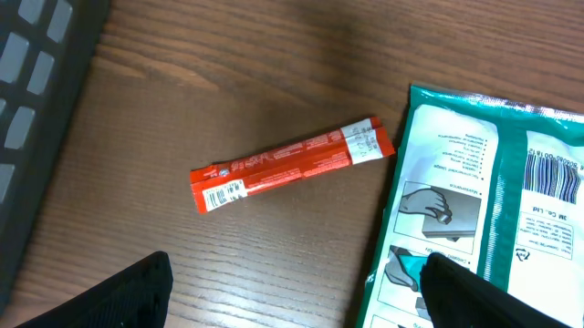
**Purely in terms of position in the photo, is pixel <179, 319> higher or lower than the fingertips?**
Lower.

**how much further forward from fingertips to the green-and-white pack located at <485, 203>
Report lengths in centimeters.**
About 9.7 centimeters.

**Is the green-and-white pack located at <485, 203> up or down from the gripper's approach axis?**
Down.

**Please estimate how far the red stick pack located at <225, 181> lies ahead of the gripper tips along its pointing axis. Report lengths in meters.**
About 0.129 meters.

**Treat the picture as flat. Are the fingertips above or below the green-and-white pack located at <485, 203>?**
Below.

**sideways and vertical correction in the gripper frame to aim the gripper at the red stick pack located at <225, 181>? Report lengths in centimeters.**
Left 5.2 centimeters and down 4.1 centimeters.

